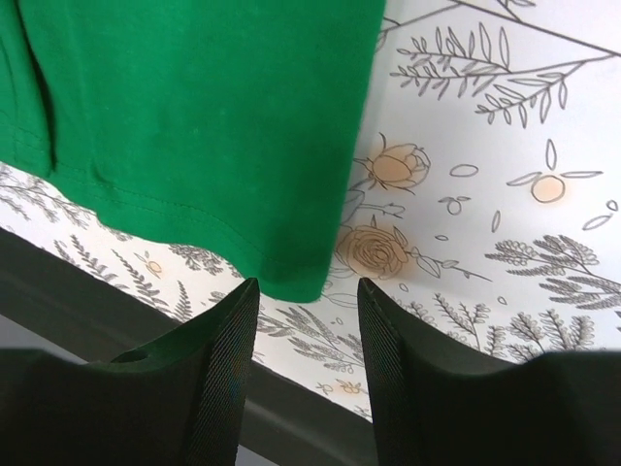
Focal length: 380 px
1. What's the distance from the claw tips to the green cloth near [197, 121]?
7.3 cm
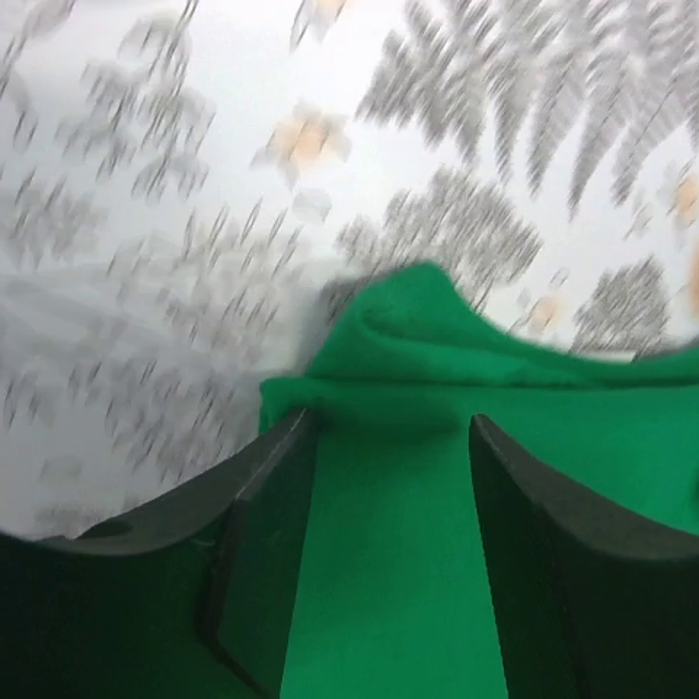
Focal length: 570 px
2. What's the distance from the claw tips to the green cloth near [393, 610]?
6.4 cm
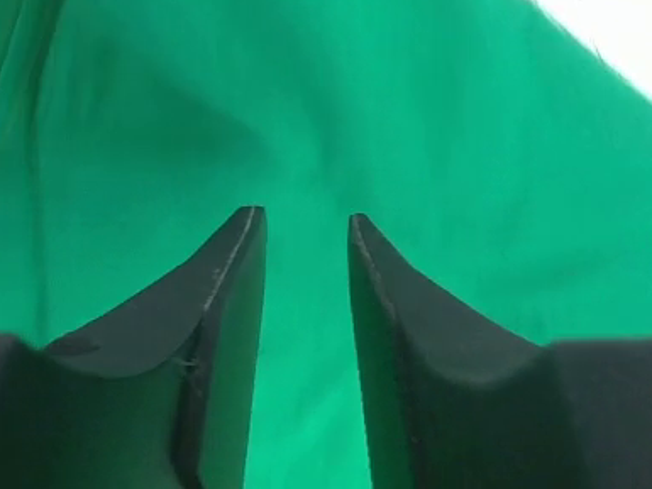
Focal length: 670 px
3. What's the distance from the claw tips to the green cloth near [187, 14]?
5.8 cm
